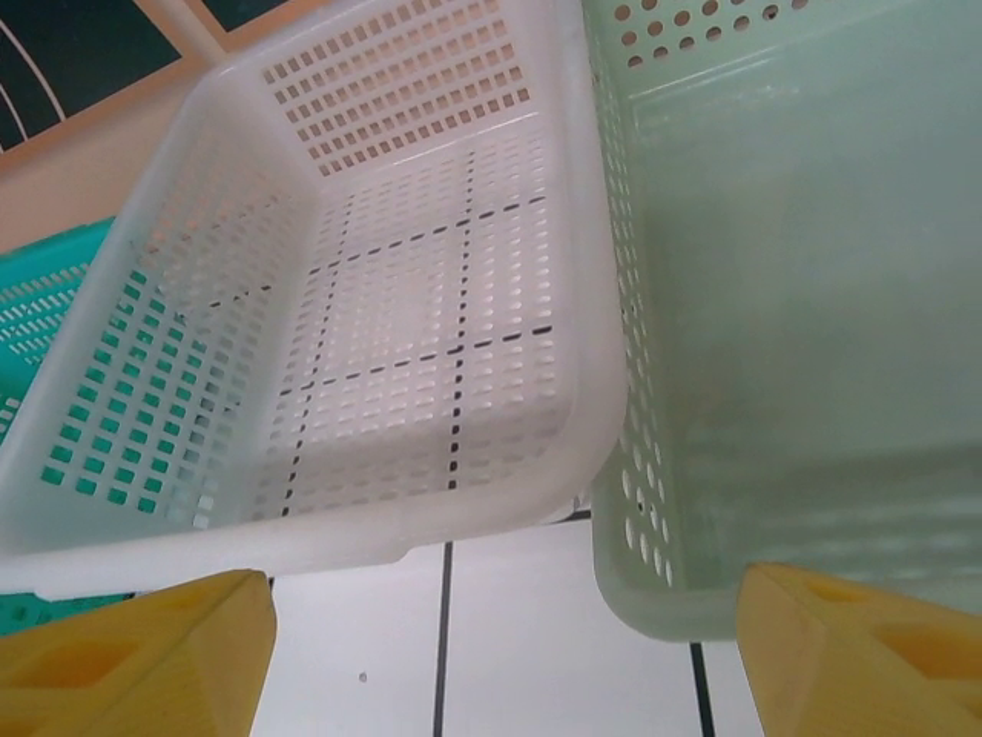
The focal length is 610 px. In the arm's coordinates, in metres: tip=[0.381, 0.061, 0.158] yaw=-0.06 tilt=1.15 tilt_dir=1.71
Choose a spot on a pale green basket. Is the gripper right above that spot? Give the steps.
Pale green basket: at (792, 149)
Spot straight below the gripper: (681, 720)
Gap right in the image: about 0.104 m
Gap up in the image: about 0.241 m
Image right, in the arm's axes = (cos(yaw), sin(yaw)) = (cos(-0.06), sin(-0.06)) = (0.998, -0.060)
Image up, in the arm's axes = (-sin(yaw), cos(yaw)) = (0.060, 0.998)
Move = gap right * image right + gap up * image up = 0.104 * (0.998, -0.060) + 0.241 * (0.060, 0.998) = (0.118, 0.234) m
New position = tip + move = (0.381, 0.061) + (0.118, 0.234) = (0.499, 0.295) m
Distance to move = sqrt(0.118^2 + 0.234^2) = 0.262 m
Lined up (within 0.02 m)? 0.262 >= 0.02, so no
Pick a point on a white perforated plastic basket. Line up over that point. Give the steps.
White perforated plastic basket: at (335, 352)
Spot straight below the gripper: (681, 720)
Gap right in the image: about -0.163 m
Gap up in the image: about 0.202 m
Image right, in the arm's axes = (cos(yaw), sin(yaw)) = (cos(-0.06), sin(-0.06)) = (0.998, -0.060)
Image up, in the arm's axes = (-sin(yaw), cos(yaw)) = (0.060, 0.998)
Move = gap right * image right + gap up * image up = -0.163 * (0.998, -0.060) + 0.202 * (0.060, 0.998) = (-0.151, 0.211) m
New position = tip + move = (0.381, 0.061) + (-0.151, 0.211) = (0.230, 0.272) m
Distance to move = sqrt((-0.151)^2 + 0.211^2) = 0.259 m
Lined up already (within 0.02 m)? 0.259 >= 0.02, so no
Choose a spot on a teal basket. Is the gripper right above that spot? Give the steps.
Teal basket: at (42, 275)
Spot straight below the gripper: (681, 720)
Gap right in the image: about -0.332 m
Gap up in the image: about 0.254 m
Image right, in the arm's axes = (cos(yaw), sin(yaw)) = (cos(-0.06), sin(-0.06)) = (0.998, -0.060)
Image up, in the arm's axes = (-sin(yaw), cos(yaw)) = (0.060, 0.998)
Move = gap right * image right + gap up * image up = -0.332 * (0.998, -0.060) + 0.254 * (0.060, 0.998) = (-0.316, 0.273) m
New position = tip + move = (0.381, 0.061) + (-0.316, 0.273) = (0.065, 0.334) m
Distance to move = sqrt((-0.316)^2 + 0.273^2) = 0.418 m
Lined up (within 0.02 m)? 0.418 >= 0.02, so no
